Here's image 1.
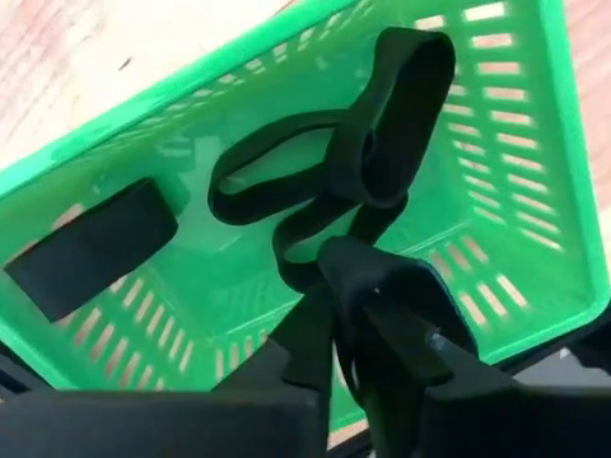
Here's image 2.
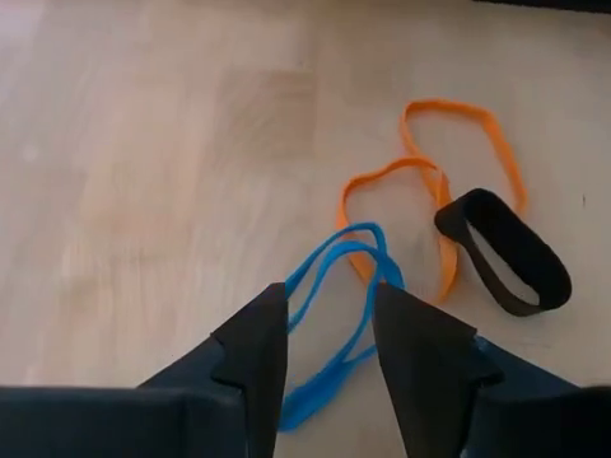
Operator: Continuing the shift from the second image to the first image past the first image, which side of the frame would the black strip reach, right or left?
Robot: Left.
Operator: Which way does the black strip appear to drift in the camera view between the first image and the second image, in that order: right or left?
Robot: Right.
